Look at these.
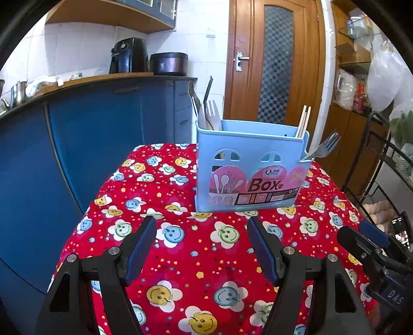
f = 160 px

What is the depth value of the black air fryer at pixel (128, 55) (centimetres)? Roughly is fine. 65
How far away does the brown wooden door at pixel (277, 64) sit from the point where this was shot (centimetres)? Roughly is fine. 97
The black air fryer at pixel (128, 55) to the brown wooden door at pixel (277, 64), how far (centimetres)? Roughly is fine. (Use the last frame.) 112
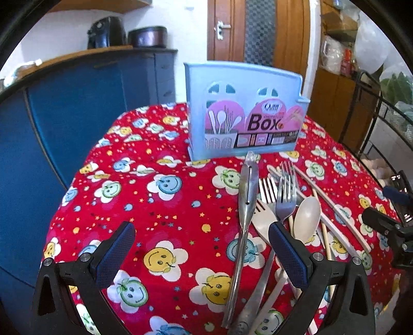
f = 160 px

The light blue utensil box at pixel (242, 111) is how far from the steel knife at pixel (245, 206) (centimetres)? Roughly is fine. 11
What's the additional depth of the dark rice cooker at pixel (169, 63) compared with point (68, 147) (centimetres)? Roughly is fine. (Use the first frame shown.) 58
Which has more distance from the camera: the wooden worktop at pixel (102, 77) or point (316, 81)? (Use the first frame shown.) point (316, 81)
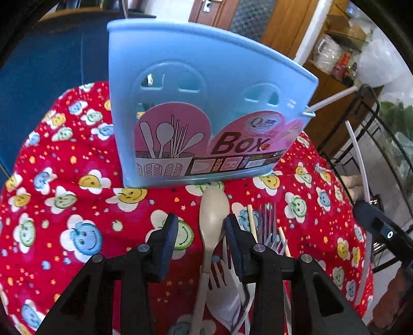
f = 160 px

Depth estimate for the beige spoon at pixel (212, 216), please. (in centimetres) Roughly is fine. 12
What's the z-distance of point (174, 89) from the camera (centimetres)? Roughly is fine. 7
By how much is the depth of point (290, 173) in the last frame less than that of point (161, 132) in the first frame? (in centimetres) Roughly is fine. 75
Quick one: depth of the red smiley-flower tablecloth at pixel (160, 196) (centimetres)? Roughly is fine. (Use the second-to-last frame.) 17
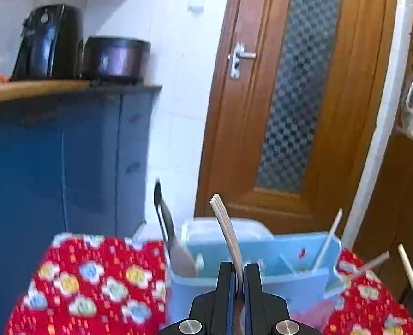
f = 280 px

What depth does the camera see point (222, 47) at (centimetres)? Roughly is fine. 131
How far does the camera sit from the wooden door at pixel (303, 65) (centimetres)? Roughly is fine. 129
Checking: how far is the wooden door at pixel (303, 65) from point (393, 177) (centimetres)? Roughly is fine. 69
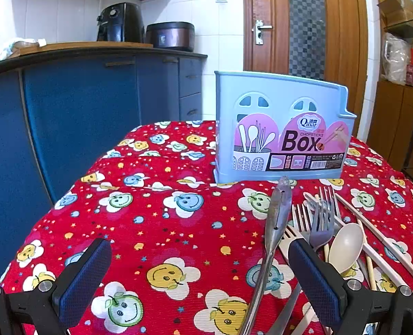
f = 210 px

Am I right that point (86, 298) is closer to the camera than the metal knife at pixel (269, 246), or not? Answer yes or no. yes
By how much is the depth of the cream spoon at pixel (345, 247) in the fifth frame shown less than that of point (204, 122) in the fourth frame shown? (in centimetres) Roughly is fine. 132
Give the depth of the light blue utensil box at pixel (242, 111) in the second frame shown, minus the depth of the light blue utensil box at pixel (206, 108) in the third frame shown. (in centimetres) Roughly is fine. 9
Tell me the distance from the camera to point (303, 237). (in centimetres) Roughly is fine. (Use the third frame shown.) 15
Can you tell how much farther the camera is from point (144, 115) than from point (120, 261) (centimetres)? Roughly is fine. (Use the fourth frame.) 94
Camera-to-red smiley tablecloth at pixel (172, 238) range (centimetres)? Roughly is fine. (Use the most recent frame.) 18
